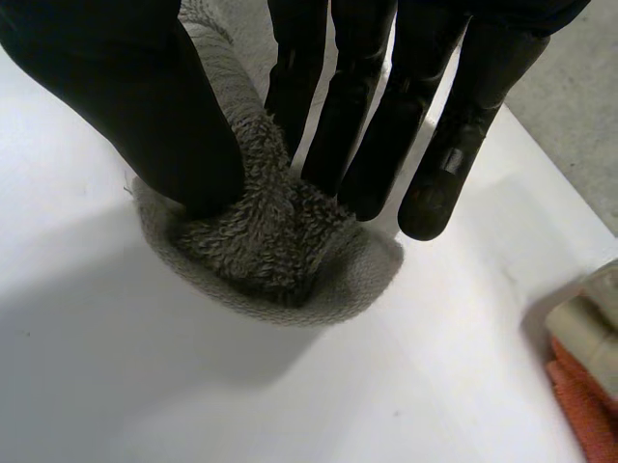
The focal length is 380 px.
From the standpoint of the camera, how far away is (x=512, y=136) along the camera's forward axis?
536 millimetres

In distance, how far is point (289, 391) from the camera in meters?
0.159

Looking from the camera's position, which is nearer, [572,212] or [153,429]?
[153,429]

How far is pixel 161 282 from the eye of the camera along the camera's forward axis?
15.2 cm

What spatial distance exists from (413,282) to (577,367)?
0.406ft

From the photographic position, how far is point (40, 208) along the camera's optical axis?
0.141 meters

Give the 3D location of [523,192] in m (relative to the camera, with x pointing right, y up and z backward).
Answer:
(0.254, 0.042, -0.440)

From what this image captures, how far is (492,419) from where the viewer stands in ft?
0.716

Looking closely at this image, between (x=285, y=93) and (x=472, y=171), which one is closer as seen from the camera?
(x=285, y=93)

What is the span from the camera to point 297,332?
176 millimetres

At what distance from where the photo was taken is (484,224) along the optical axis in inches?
13.27

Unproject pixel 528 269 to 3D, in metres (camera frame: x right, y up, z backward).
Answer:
(0.201, -0.037, -0.341)

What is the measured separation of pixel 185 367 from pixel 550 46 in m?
0.661

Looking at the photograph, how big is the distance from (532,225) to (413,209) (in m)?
0.355

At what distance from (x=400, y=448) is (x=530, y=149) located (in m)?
0.531

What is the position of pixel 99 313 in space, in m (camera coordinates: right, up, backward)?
(-0.073, -0.030, -0.134)

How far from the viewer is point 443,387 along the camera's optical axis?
20.9 centimetres

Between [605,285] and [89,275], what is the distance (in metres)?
0.280

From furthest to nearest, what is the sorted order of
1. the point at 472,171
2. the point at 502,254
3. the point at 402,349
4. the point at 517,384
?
the point at 472,171, the point at 502,254, the point at 517,384, the point at 402,349

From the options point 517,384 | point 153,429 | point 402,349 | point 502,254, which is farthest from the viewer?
point 502,254

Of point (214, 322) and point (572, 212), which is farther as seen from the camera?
point (572, 212)

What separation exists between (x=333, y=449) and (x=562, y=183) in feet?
1.886

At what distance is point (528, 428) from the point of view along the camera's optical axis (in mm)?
231
